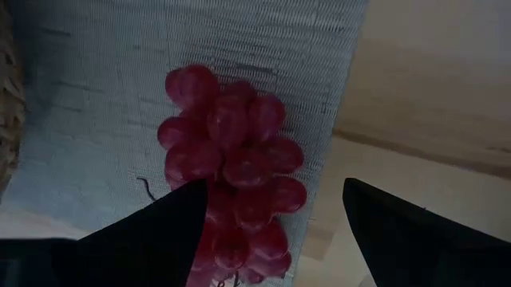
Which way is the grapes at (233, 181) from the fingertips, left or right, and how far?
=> 0.8 inches to the left or so.
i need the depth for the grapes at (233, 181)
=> It's 4.2 inches away.
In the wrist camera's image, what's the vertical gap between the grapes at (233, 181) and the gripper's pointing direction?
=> Approximately 0.2 inches up.
